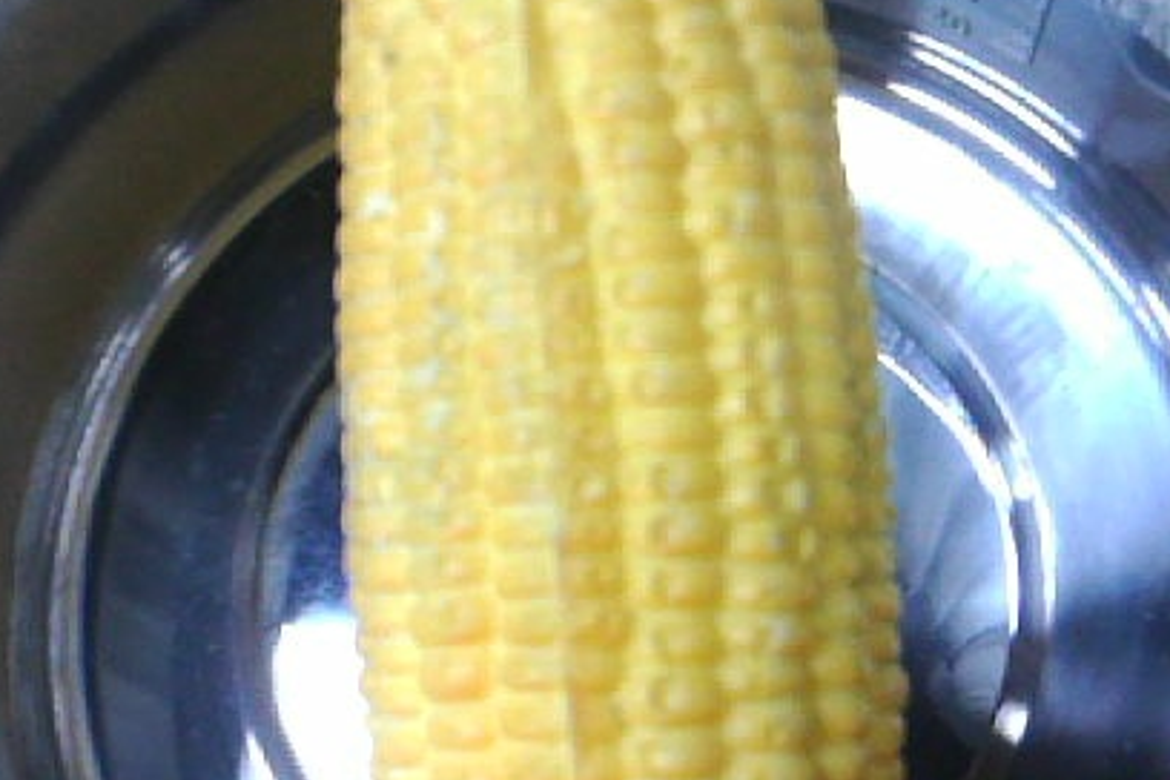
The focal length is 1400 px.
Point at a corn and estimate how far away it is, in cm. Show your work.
Location: (617, 486)
Endpoints: (359, 614), (889, 579)
Apparent size = √((889 - 359)² + (614 - 579)²) = 531 px
Real size ≈ 3.9 cm
Distance = focal length · real size / apparent size = 1400 · 3.9 / 531 = 10.3 cm
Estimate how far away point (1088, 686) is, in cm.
21.4
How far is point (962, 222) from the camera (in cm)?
22.3
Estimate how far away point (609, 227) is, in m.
0.10
